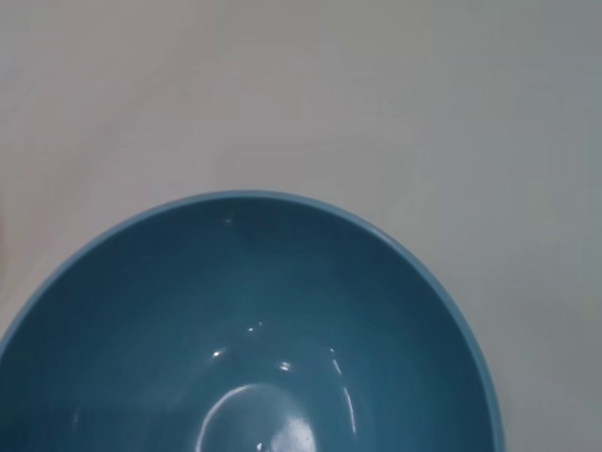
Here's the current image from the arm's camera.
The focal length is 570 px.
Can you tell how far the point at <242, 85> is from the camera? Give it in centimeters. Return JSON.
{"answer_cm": 35.7}
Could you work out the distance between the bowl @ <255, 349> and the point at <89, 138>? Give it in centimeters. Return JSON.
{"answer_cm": 17.3}
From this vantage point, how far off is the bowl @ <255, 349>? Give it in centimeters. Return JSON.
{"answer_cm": 26.0}
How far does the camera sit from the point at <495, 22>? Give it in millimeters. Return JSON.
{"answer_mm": 374}
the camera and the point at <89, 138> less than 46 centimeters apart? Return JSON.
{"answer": true}
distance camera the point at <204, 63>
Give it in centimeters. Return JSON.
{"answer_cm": 36.9}
